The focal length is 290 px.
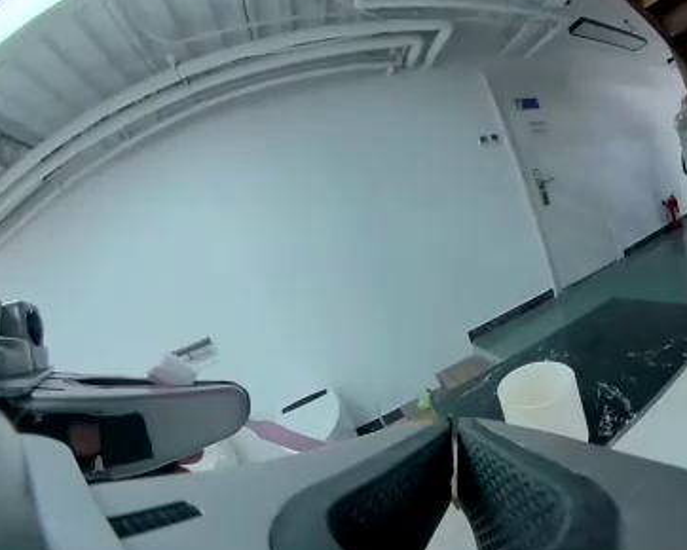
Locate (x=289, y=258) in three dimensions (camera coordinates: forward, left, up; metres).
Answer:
(2.113, 0.381, 0.112)

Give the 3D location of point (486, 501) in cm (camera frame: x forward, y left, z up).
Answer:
(7.2, -4.1, -7.7)

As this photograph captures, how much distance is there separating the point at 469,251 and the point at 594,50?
329.8cm

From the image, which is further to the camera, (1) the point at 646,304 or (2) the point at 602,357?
(1) the point at 646,304

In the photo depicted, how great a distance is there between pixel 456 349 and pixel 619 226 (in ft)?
7.73

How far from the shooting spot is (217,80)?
1804 millimetres

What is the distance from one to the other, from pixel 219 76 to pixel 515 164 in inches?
94.32

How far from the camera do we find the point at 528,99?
209.8 centimetres

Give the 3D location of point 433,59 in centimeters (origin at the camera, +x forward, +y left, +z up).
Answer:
(199.6, -61.5, 181.8)

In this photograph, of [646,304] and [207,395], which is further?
[646,304]

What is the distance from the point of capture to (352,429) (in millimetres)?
1724

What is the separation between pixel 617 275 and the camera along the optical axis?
1.81 metres

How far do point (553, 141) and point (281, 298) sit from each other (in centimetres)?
280.0

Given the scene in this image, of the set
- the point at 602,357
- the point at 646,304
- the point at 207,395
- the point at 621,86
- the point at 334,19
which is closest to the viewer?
the point at 207,395

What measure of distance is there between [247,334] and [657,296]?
9.656 feet

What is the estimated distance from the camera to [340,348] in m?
2.13

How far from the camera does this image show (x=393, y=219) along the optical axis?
2.11 metres

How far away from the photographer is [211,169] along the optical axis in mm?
2106

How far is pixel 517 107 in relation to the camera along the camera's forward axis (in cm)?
210.1

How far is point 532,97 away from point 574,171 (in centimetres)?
87.1

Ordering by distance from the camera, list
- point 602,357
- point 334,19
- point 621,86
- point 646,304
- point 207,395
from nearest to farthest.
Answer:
point 207,395, point 602,357, point 646,304, point 334,19, point 621,86

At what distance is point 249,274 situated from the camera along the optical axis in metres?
2.11

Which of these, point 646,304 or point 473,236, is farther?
point 473,236
